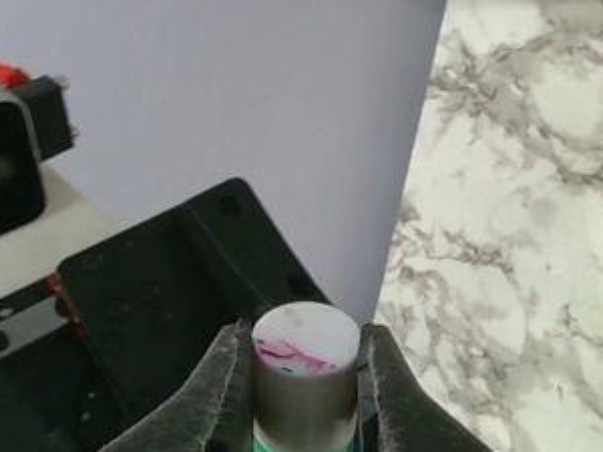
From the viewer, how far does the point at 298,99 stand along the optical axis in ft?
2.378

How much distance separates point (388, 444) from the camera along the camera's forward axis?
0.287 feet

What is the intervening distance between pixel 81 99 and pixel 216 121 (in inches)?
4.52

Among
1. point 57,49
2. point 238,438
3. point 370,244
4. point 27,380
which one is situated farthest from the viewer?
point 370,244

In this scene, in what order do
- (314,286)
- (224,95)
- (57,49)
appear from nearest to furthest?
(314,286) → (57,49) → (224,95)

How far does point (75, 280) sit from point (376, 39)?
1.875 feet

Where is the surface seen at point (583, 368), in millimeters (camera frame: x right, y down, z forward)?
(178, 90, 486)

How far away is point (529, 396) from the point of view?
20.88 inches

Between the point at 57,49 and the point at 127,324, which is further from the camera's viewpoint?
the point at 57,49

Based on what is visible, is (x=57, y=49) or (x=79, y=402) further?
(x=57, y=49)

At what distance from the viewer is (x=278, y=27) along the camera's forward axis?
702 mm

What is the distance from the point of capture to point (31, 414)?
185mm

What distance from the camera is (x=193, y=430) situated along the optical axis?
0.094 meters

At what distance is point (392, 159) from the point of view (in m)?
0.770

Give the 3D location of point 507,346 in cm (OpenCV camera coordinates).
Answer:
(14.8, 8.7, 55.8)

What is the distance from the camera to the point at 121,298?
212mm

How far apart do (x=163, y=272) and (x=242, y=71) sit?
50.7cm

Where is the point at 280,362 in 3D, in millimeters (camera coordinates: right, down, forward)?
(-3, 23, 131)

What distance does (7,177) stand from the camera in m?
0.224

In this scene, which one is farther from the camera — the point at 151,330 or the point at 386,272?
the point at 386,272

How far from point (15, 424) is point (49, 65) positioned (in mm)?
521

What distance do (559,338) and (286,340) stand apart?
415mm

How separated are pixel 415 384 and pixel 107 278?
0.408 feet
